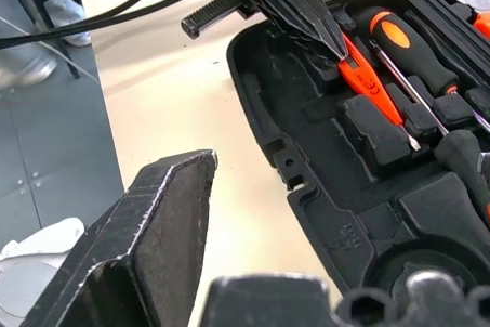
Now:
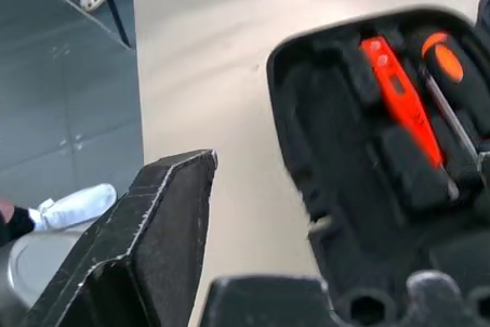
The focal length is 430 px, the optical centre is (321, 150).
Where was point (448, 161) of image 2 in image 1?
[406, 121]
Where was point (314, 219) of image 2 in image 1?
[290, 185]
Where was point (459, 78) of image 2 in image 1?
[406, 47]
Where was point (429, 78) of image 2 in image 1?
[380, 51]
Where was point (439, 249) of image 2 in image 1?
[408, 196]
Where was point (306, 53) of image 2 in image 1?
[263, 42]
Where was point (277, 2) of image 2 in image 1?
hidden
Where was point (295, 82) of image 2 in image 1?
[256, 70]
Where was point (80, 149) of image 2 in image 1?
[39, 187]
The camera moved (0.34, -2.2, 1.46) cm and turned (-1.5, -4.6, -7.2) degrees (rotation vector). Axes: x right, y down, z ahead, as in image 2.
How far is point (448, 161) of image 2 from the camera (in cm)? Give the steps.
Same point in image 1: (406, 121)
Lens distortion: small
Corrected for the turn = (406, 121) rotated by (1.5, 4.6, 7.2) degrees = (446, 122)
Parallax in y = 122 - 161 = -39 px
Pixels from centre = 122 - 150 = -28 px
Depth = (focal length * move down - pixels from centre * move ahead) / parallax = (430 * (-2.2) - (-28) * 1.46) / (-39) = (-946 - (-40.88)) / (-39) = -905.12 / (-39) = 23.2 cm
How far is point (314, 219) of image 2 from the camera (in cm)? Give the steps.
Same point in image 1: (290, 185)
Lens distortion: small
Corrected for the turn = (290, 185) rotated by (1.5, 4.6, 7.2) degrees = (321, 172)
Parallax in y = 172 - 219 = -47 px
Pixels from centre = 172 - 150 = 22 px
Depth = (focal length * move down - pixels from centre * move ahead) / parallax = (430 * (-2.2) - 22 * 1.46) / (-47) = (-946 - 32.12) / (-47) = -978.12 / (-47) = 20.8 cm
